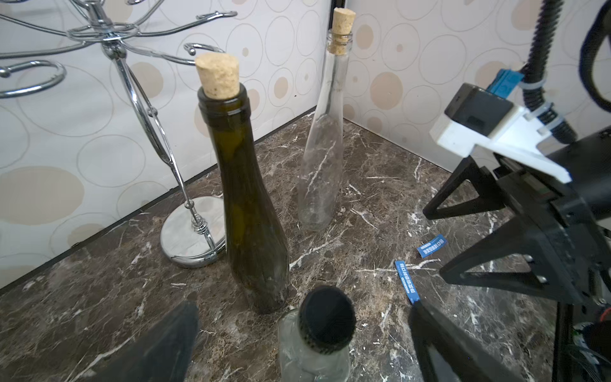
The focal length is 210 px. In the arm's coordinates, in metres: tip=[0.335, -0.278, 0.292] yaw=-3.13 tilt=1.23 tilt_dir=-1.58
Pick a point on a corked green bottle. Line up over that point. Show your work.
Corked green bottle: at (257, 253)
Where the gripper would land: (302, 318)
Gap right in the picture ≈ -0.041 m
Gap up in the picture ≈ 0.075 m
Picture right, in the arm's axes = (cos(yaw), sin(yaw)) = (cos(-3.13), sin(-3.13)) = (-1.000, -0.012)
Picture up, in the arm's axes = (-sin(yaw), cos(yaw)) = (0.012, -1.000)
Move = gap right × picture right + gap up × picture up = -0.041 × (-1.000, -0.012) + 0.075 × (0.012, -1.000) = (0.042, -0.075) m
Target = tip + move = (0.335, -0.278) + (0.042, -0.075) = (0.377, -0.353) m
Distance to move = √(0.042² + (-0.075)²) = 0.086 m
Already lined up (within 0.02 m)? 0.086 ≥ 0.02, so no
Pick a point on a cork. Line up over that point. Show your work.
Cork: at (217, 67)
Where the gripper would land: (302, 318)
Gap right in the picture ≈ -0.045 m
Gap up in the picture ≈ 0.087 m
Picture right, in the arm's axes = (cos(yaw), sin(yaw)) = (cos(-3.13), sin(-3.13)) = (-1.000, -0.012)
Picture up, in the arm's axes = (-sin(yaw), cos(yaw)) = (0.012, -1.000)
Move = gap right × picture right + gap up × picture up = -0.045 × (-1.000, -0.012) + 0.087 × (0.012, -1.000) = (0.046, -0.086) m
Target = tip + move = (0.335, -0.278) + (0.046, -0.086) = (0.381, -0.364) m
Distance to move = √(0.046² + (-0.086)²) = 0.098 m
Already lined up (within 0.02 m)? 0.098 ≥ 0.02, so no
